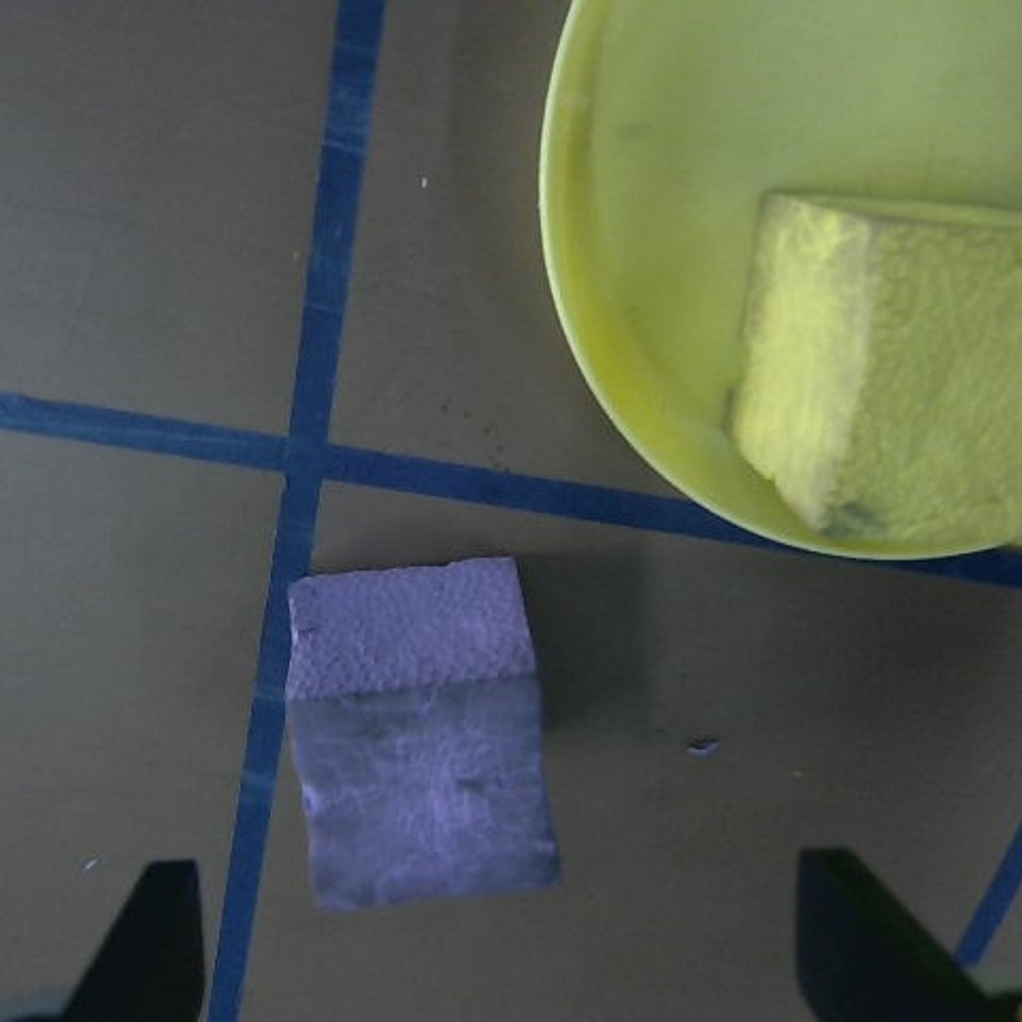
### Length of the purple block (longest side)? [cm] No need to be exact.
About 8 cm, I think.

